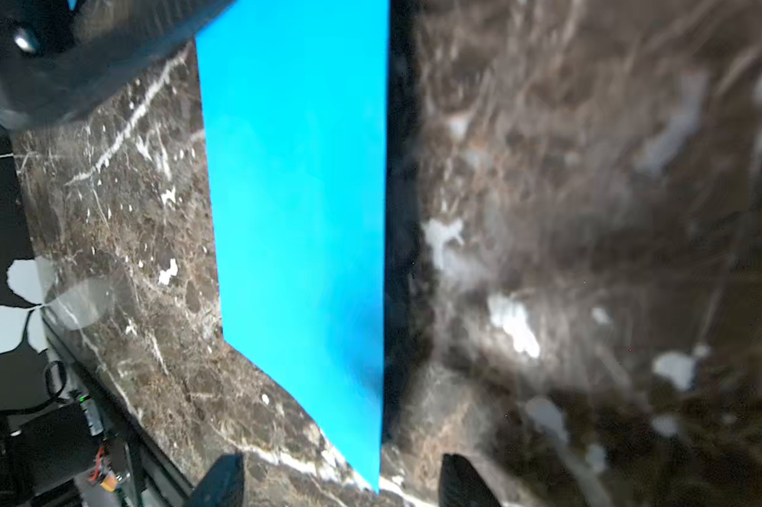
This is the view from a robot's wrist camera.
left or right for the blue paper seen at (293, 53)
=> Left!
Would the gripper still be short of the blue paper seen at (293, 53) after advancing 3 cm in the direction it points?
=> yes
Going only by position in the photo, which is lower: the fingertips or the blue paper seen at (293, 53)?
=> The fingertips
